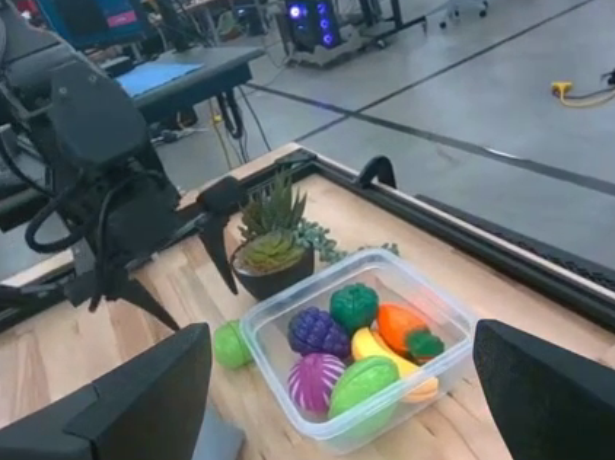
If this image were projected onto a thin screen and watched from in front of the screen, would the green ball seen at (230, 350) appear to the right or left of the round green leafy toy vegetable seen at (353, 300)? left
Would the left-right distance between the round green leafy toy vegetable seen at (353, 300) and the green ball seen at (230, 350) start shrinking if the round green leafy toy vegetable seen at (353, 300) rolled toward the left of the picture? yes
